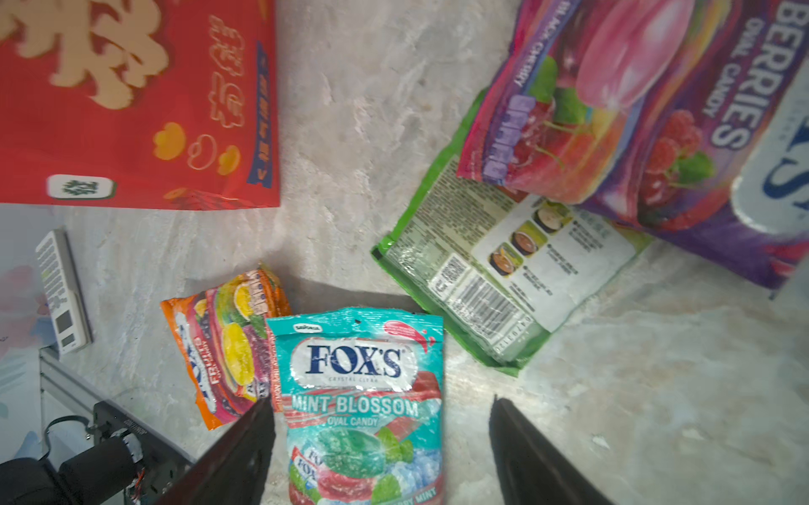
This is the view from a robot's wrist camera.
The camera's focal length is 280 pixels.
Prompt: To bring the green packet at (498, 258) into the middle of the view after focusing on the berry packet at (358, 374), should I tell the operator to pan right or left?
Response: Right.

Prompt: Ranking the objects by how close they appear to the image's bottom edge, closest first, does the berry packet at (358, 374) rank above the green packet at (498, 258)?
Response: Yes.

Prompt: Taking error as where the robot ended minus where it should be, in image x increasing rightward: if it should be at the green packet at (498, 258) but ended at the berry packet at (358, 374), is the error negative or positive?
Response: Negative.

